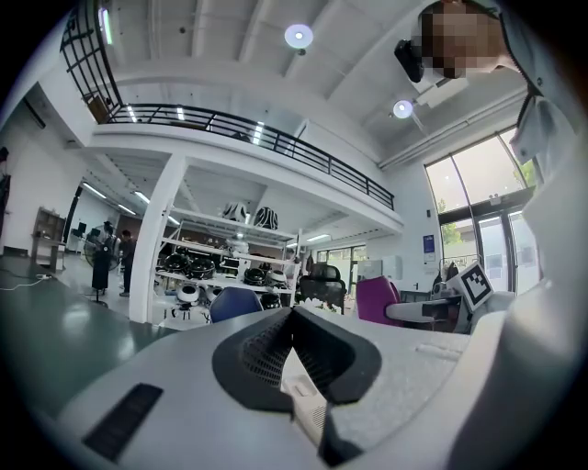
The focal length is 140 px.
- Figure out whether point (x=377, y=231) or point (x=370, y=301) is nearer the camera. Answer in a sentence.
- Measured from the camera, the closer of point (x=370, y=301) and point (x=377, y=231) is point (x=370, y=301).
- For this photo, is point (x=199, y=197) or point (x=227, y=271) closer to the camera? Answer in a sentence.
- Comparing point (x=199, y=197) and point (x=227, y=271), the smaller distance from the camera belongs to point (x=199, y=197).
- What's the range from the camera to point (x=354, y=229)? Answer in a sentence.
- The depth of point (x=354, y=229) is 4.23 m.
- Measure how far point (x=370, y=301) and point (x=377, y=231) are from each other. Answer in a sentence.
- Taking depth into account, point (x=370, y=301) and point (x=377, y=231) are 4.50 m apart.
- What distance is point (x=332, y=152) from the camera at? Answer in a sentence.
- Point (x=332, y=152) lies at roughly 3.19 m from the camera.
